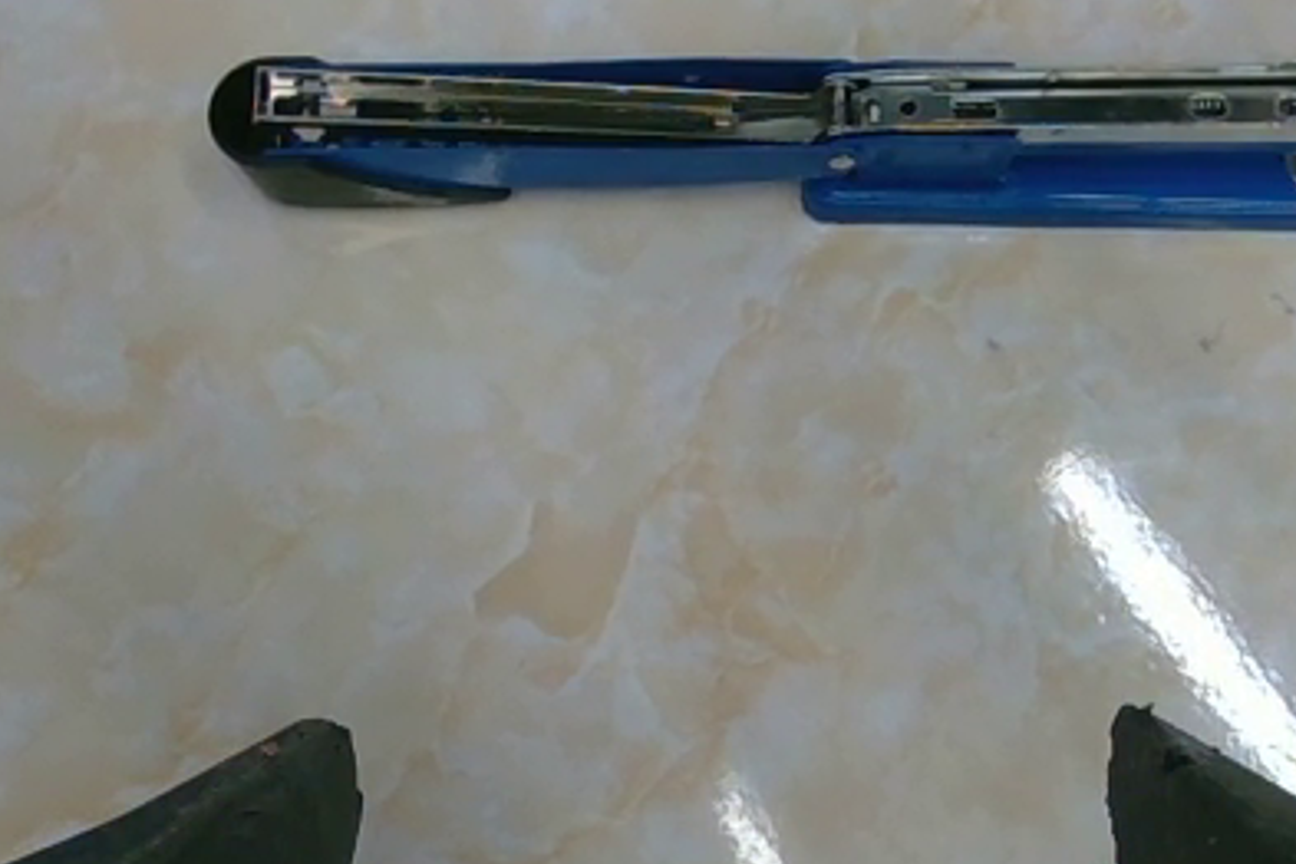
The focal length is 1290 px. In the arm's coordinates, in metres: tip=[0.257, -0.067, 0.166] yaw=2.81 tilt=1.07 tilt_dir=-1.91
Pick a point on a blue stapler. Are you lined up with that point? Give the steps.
Blue stapler: pixel (1281, 146)
Spot straight below the gripper: (713, 800)
Error right in the picture ≈ 0.137 m
Error up in the picture ≈ 0.156 m
Picture right, in the arm's axes = (cos(yaw), sin(yaw)) = (cos(2.81), sin(2.81)) = (-0.946, 0.326)
Picture up, in the arm's axes = (-sin(yaw), cos(yaw)) = (-0.326, -0.946)
Move = error right × picture right + error up × picture up = 0.137 × (-0.946, 0.326) + 0.156 × (-0.326, -0.946) = (-0.180, -0.103) m
Target = tip + move = (0.257, -0.067) + (-0.180, -0.103) = (0.077, -0.170) m
Distance to move = √((-0.180)² + (-0.103)²) = 0.207 m
Lined up (within 0.02 m)? 0.207 ≥ 0.02, so no
